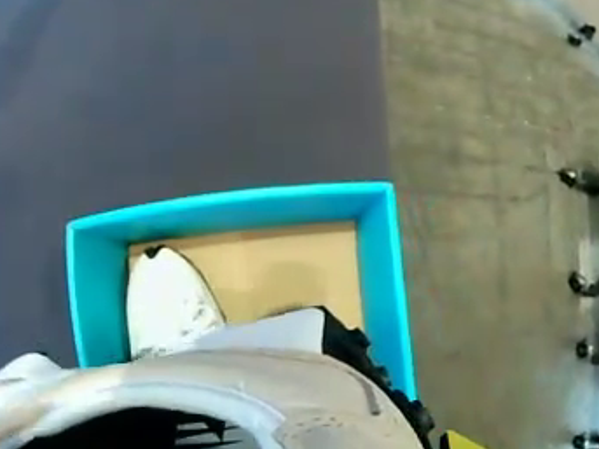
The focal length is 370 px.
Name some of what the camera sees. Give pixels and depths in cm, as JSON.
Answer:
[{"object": "white shoe", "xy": [172, 299], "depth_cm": 35.8}]

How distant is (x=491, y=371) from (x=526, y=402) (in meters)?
0.25

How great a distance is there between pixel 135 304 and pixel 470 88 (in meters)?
1.48

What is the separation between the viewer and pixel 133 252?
422 mm

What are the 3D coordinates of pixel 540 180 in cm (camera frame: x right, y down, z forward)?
(100.0, -23.0, 132.7)

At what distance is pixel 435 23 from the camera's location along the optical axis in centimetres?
141.3

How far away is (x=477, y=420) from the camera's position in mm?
1145

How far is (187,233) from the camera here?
40.7cm

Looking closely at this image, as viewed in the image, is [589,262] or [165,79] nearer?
[165,79]

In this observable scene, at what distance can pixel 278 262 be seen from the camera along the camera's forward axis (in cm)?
43.0

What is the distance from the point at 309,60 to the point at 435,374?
44.50 inches

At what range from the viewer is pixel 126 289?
1.341ft

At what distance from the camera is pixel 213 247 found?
43.0 cm

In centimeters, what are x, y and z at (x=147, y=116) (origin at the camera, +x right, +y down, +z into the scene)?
(-21.4, -15.0, 45.7)

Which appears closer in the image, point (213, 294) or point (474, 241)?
point (213, 294)

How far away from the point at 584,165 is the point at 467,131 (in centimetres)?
67.2

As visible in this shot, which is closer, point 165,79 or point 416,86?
point 165,79

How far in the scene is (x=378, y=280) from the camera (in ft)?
1.16
